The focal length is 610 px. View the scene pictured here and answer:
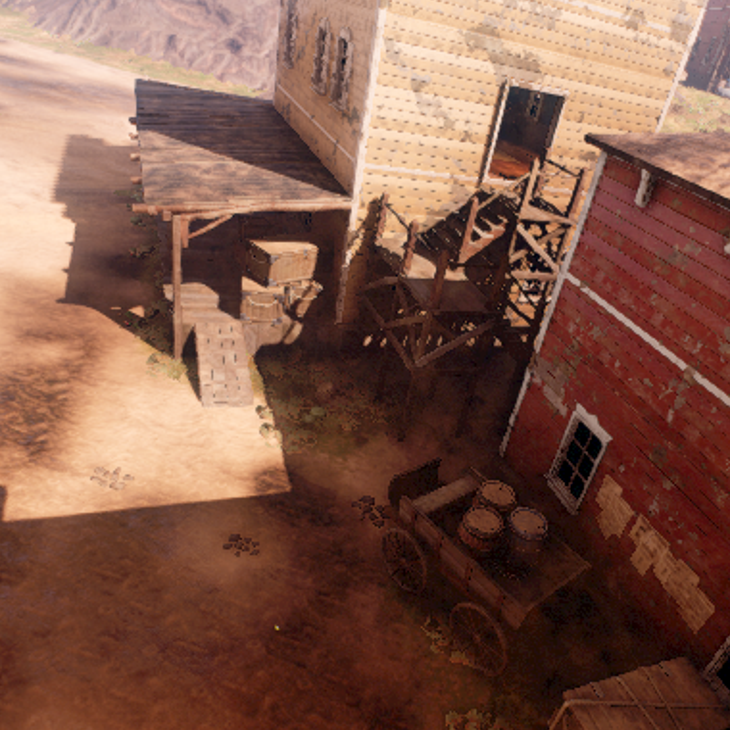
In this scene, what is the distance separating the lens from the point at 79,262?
19.2 meters

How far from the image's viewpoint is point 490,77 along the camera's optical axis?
46.1 ft

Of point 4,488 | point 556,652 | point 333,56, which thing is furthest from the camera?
point 333,56

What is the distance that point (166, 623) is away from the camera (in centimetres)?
921

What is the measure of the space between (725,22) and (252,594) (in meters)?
46.6

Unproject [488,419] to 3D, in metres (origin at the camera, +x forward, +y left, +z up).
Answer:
(15.18, -3.19, -1.42)

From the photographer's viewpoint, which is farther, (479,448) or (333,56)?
(333,56)

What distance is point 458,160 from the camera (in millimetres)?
14857

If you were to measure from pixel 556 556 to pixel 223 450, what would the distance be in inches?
271

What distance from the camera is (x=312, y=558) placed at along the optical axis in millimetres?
10626

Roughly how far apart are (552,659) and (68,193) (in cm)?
2267

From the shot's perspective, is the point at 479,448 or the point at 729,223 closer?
the point at 729,223

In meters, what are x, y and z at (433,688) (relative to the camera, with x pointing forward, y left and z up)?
(8.72, -1.04, -4.80)

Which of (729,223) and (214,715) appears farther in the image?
(214,715)

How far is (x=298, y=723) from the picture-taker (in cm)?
811

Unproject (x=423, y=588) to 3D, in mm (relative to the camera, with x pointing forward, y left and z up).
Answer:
(9718, -991, -3656)

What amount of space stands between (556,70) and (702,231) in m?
8.51

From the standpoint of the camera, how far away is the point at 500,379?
17.1 m

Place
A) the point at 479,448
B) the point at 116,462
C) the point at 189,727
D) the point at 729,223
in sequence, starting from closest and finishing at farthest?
the point at 729,223 → the point at 189,727 → the point at 116,462 → the point at 479,448

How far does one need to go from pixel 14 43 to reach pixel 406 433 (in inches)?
1914

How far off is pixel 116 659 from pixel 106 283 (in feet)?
39.8

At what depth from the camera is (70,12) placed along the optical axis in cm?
5382

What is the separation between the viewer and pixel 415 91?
1377 centimetres
